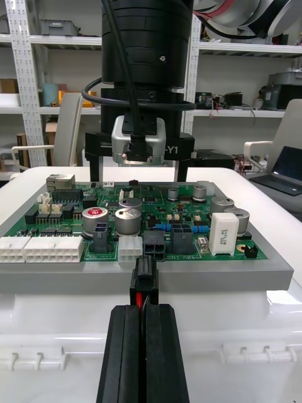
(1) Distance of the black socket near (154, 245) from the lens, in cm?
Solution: 14.6
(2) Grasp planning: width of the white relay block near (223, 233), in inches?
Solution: 0.6
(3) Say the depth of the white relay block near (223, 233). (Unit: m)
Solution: 0.146
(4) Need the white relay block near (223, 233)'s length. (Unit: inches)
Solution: 1.0
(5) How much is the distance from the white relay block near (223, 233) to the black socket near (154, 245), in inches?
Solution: 1.6
